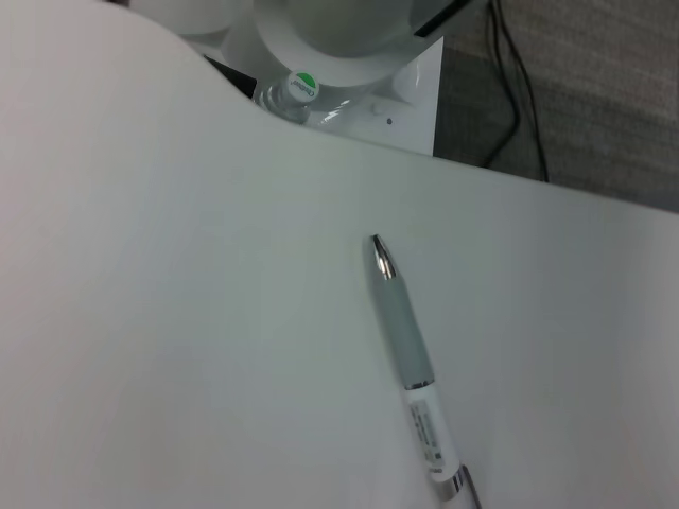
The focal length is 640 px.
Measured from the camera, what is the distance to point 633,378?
0.278 m

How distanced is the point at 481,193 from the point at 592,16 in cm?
114.4

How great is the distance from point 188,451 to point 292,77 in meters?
0.437

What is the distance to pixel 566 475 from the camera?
258mm

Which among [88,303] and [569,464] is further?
[569,464]

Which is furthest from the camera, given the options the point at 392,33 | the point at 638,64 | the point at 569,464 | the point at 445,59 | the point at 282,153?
the point at 638,64

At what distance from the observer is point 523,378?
255 millimetres

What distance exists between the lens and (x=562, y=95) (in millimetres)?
1216

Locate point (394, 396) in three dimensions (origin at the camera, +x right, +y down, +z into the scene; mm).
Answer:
(17, 50, 231)

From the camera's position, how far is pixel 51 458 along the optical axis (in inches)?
7.34

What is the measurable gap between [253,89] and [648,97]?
982 mm

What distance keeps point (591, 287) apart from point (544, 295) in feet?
0.082

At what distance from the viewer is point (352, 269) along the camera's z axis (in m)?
0.230

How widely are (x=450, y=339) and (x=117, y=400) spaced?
0.391ft

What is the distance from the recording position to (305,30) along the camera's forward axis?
63.5 cm

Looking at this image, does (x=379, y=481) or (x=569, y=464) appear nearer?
(x=379, y=481)

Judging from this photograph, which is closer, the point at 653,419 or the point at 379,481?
the point at 379,481

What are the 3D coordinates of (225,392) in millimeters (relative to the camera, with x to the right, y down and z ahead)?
(-39, 44, 208)

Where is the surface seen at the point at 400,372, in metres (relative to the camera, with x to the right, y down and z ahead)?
(0.019, 0.042, 0.230)

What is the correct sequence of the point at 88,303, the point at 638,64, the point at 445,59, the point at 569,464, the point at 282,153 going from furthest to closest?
the point at 638,64 → the point at 445,59 → the point at 569,464 → the point at 282,153 → the point at 88,303

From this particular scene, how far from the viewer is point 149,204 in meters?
0.204

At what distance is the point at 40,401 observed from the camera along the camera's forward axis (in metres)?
0.187

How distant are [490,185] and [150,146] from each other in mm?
131
